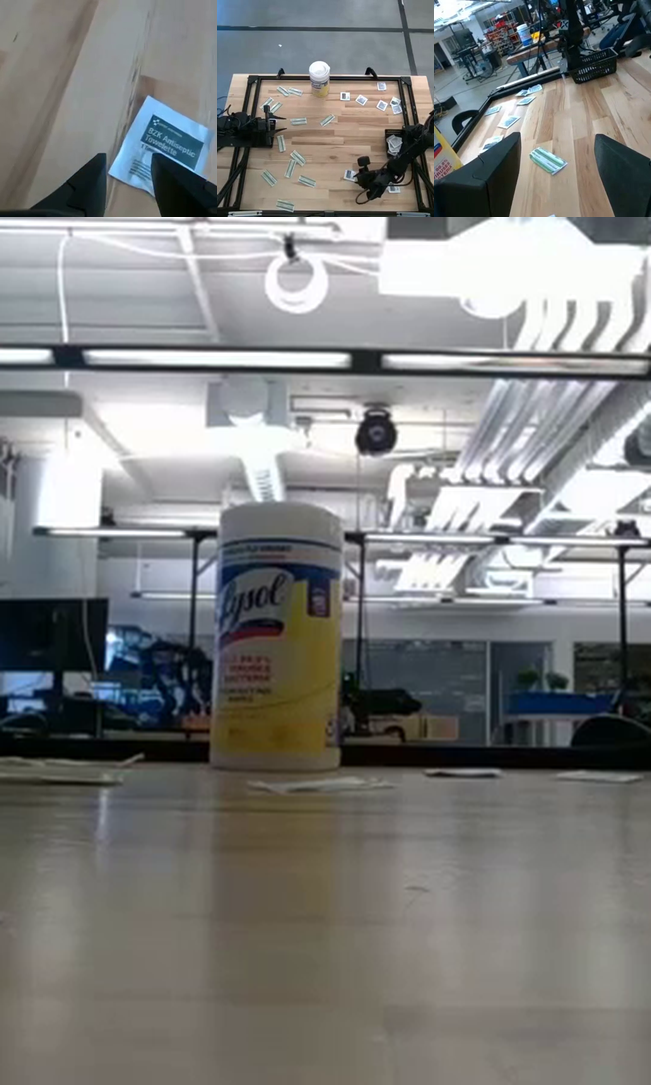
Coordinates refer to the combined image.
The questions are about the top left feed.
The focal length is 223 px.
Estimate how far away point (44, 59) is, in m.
0.147
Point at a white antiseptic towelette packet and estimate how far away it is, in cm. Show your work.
Pixel: (166, 145)
Endpoints: (126, 134), (201, 171)
Apparent size = √((201 - 126)² + (171 - 134)²) = 84 px
True size ≈ 4.9 cm
Depth = focal length · true size / apparent size = 223 · 4.9 / 84 = 13.0 cm
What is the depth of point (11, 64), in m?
0.143
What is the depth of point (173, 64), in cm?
15.9
